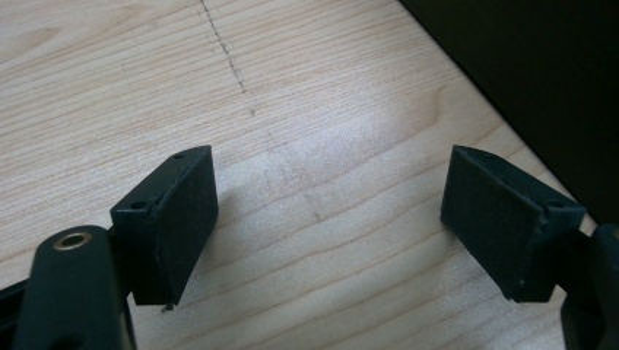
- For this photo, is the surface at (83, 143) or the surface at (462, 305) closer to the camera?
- The surface at (462, 305).
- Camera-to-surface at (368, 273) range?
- Approx. 3.7 inches.
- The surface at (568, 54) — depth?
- Approx. 3.5 inches.
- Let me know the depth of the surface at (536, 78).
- Approx. 3.9 inches.
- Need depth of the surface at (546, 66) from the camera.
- Approx. 3.7 inches.
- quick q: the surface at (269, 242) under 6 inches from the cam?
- Yes.
